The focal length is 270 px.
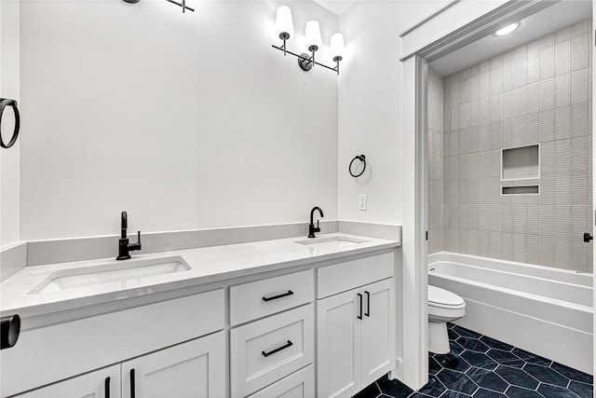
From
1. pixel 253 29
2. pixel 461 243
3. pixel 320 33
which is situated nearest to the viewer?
pixel 253 29

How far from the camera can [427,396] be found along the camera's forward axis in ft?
4.97

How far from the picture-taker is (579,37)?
2.22 m

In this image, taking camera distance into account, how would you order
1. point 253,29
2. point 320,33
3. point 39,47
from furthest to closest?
1. point 320,33
2. point 253,29
3. point 39,47

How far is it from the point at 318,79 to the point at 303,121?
1.18 feet

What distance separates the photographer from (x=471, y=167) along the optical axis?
293cm

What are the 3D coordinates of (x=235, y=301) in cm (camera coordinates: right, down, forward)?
(-24, 39, 103)

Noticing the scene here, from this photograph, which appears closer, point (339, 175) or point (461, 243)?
point (339, 175)

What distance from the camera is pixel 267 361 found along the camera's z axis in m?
1.12

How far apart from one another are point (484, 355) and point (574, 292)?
101 cm

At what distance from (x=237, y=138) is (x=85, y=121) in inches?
28.9

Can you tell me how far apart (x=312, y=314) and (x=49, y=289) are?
102 cm

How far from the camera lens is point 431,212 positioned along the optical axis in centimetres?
300

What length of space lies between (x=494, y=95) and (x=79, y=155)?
3.46 meters

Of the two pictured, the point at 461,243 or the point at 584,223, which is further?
the point at 461,243

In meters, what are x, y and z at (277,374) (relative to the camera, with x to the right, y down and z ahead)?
(-0.09, 0.74, 1.14)

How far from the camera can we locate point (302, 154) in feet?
6.38

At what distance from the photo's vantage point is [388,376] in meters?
1.67

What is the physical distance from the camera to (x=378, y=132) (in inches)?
70.9

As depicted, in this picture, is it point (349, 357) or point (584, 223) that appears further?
point (584, 223)

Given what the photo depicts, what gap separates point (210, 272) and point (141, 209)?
0.62 metres

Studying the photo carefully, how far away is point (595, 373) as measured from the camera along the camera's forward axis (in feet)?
3.55

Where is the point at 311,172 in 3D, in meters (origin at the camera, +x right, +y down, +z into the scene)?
(0.10, -0.19, 1.99)
